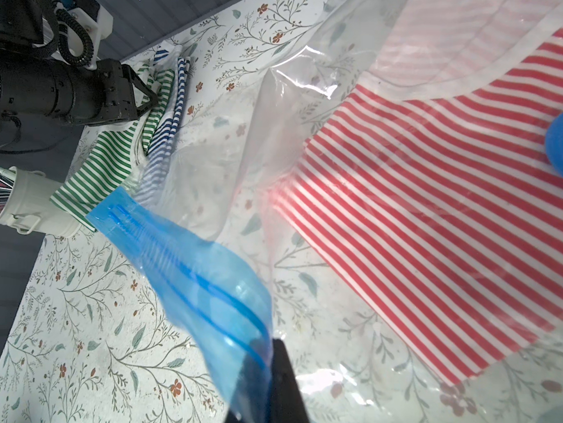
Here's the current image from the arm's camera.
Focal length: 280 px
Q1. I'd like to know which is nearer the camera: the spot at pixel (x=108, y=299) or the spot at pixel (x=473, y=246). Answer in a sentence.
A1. Of the spot at pixel (x=108, y=299) and the spot at pixel (x=473, y=246), the shallower in depth is the spot at pixel (x=473, y=246).

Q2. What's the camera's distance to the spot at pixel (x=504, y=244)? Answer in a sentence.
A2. The depth of the spot at pixel (x=504, y=244) is 17.7 cm.

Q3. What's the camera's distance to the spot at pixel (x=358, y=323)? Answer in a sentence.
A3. The image puts the spot at pixel (x=358, y=323) at a depth of 22.6 cm.

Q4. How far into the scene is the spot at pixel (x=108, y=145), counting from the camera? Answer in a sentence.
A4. Measured from the camera, the spot at pixel (x=108, y=145) is 43.5 cm away.

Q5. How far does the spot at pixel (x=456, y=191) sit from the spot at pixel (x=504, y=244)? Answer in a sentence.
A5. The spot at pixel (x=504, y=244) and the spot at pixel (x=456, y=191) sit about 4.1 cm from each other.

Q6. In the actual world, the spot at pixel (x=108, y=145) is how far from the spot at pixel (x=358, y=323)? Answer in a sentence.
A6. The distance separating the spot at pixel (x=108, y=145) and the spot at pixel (x=358, y=323) is roughly 44.1 cm.

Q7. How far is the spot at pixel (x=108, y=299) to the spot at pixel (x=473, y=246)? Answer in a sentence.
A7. The distance of the spot at pixel (x=108, y=299) from the spot at pixel (x=473, y=246) is about 44.7 cm.

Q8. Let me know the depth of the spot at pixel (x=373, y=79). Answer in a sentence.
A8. The range from the camera to the spot at pixel (x=373, y=79) is 24.2 cm.

